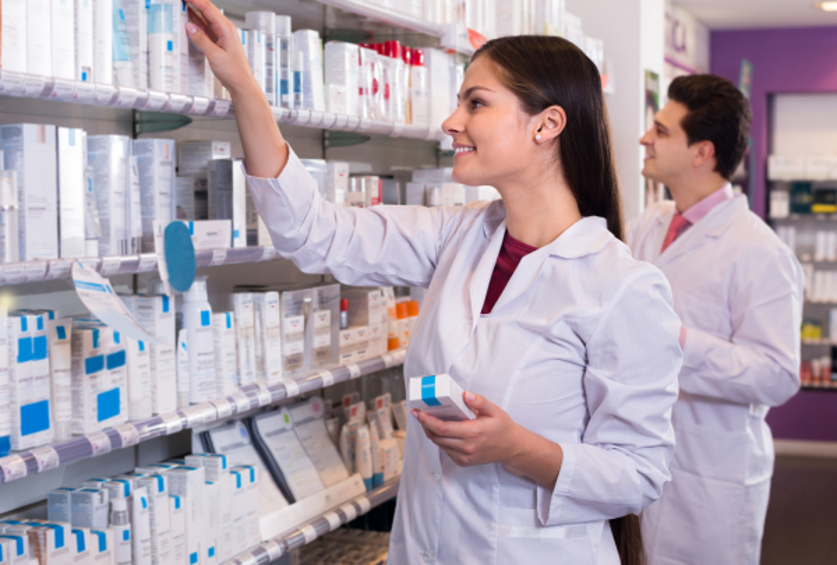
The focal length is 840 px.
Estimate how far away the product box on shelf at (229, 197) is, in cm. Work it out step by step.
Edges: (229, 158), (232, 246)
True span ≈ 24.7 cm
Apparent span = √((232 - 229)² + (246 - 158)²) = 88 px
Distance from the camera = focal length × true span / apparent span = 840 × 24.7 / 88 = 235.8 cm
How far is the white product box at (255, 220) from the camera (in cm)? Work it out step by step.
Edges: (249, 189), (254, 245)
True span ≈ 16.4 cm
Apparent span = √((254 - 249)² + (245 - 189)²) = 56 px
Distance from the camera = focal length × true span / apparent span = 840 × 16.4 / 56 = 246.0 cm
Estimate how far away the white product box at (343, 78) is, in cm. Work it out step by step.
Edges: (341, 41), (341, 113)
True span ≈ 23.3 cm
Apparent span = 113 - 41 = 72 px
Distance from the camera = focal length × true span / apparent span = 840 × 23.3 / 72 = 271.8 cm
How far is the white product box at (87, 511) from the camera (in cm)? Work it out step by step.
Edges: (92, 488), (92, 529)
True span ≈ 10.1 cm
Apparent span = 529 - 488 = 41 px
Distance from the camera = focal length × true span / apparent span = 840 × 10.1 / 41 = 206.9 cm
